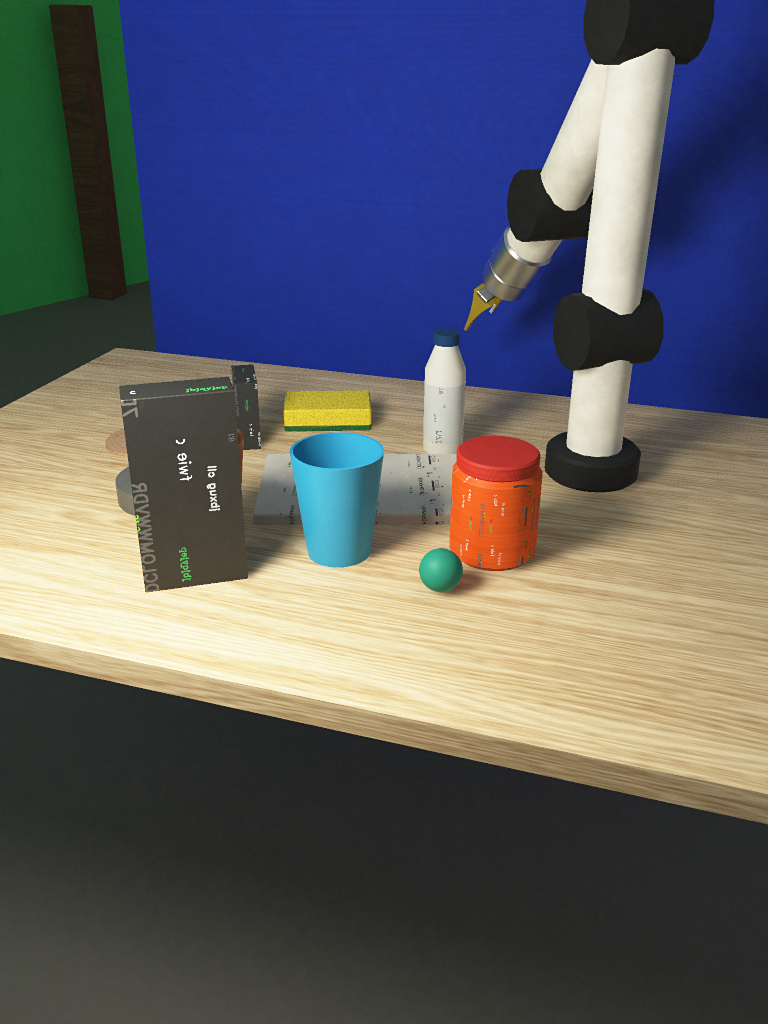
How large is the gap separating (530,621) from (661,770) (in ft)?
0.64

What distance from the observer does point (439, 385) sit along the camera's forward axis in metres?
1.10

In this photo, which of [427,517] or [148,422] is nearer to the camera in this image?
[148,422]

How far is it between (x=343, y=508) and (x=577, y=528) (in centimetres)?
26.1

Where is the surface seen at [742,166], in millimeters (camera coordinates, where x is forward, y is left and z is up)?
(1252, -475, 458)

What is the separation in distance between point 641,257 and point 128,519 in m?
0.59

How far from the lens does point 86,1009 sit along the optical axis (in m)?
1.15

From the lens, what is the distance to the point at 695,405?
140.8 centimetres

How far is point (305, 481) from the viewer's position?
0.86m

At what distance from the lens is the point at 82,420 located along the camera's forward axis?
1.23m

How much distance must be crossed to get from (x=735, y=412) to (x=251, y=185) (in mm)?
813

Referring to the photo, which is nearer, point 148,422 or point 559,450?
point 148,422

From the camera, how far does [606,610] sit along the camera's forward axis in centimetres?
83.4

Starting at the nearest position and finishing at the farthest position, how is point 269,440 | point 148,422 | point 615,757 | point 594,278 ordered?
point 615,757
point 148,422
point 594,278
point 269,440

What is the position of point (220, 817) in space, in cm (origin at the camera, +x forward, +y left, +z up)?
(142.7, 24.7, -46.1)

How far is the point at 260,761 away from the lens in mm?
1537

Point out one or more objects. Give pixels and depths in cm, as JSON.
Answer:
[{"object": "ball", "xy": [441, 570], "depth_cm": 83.6}, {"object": "bottle", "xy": [444, 395], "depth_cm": 110.1}]

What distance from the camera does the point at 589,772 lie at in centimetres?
67.6
